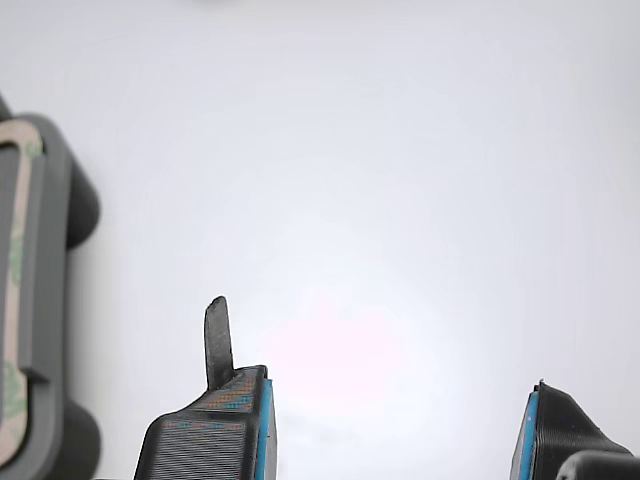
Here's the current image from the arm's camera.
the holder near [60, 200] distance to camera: 26.5 cm
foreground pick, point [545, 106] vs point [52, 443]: point [52, 443]
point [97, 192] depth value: 33.3 cm
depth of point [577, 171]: 32.7 cm
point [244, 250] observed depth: 31.7 cm
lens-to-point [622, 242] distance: 30.9 cm
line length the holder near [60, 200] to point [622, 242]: 25.9 cm
